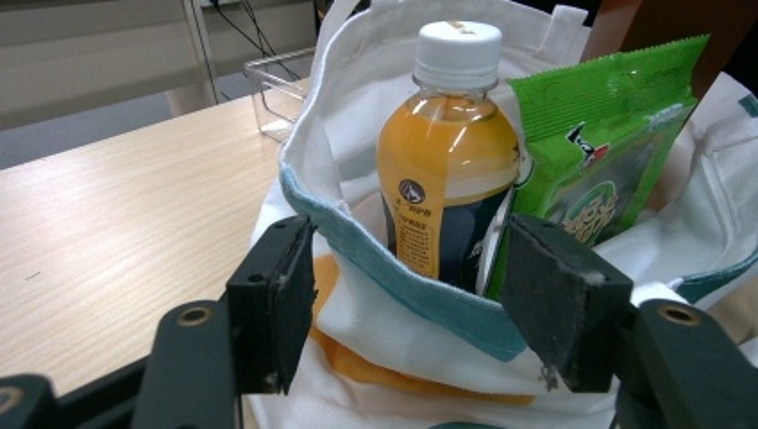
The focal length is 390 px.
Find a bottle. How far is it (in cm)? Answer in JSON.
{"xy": [447, 152], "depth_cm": 14.6}
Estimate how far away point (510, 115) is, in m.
0.152
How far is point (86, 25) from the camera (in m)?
1.202
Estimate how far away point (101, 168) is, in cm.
38.8
